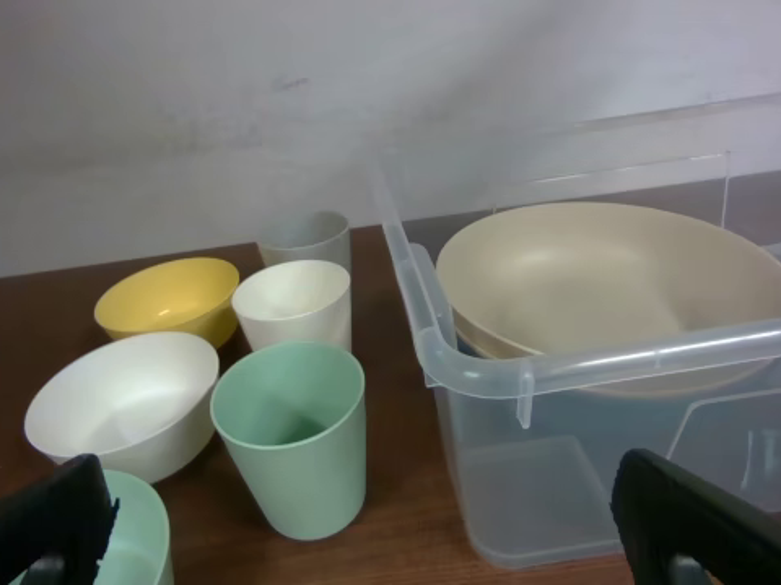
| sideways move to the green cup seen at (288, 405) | Left: 0.044 metres. |
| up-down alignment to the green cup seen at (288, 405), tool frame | Down: 0.114 metres. |
